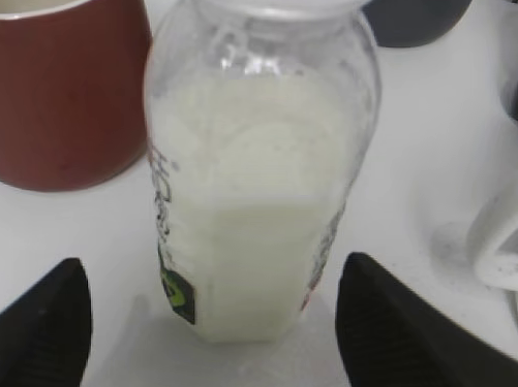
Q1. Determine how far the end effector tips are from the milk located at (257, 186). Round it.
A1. 3 cm.

